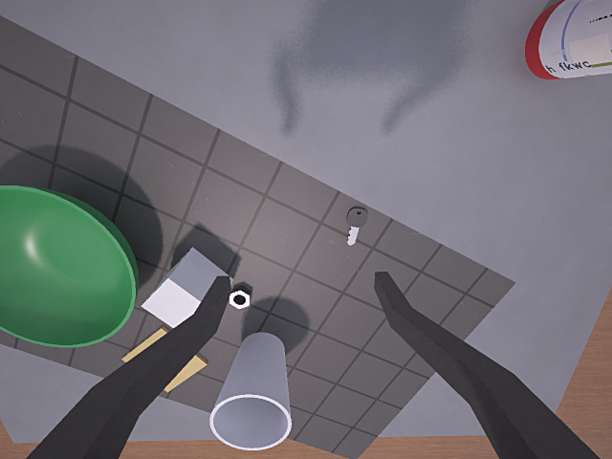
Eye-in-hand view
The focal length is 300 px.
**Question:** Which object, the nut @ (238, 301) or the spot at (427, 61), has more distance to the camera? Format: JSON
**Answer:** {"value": "nut @ (238, 301)"}

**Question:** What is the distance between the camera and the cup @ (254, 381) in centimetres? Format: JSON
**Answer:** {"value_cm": 25.9}

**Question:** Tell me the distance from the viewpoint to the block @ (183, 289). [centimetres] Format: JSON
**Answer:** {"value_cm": 23.9}

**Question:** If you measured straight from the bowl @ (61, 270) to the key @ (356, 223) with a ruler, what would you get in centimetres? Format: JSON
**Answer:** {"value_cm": 28.8}

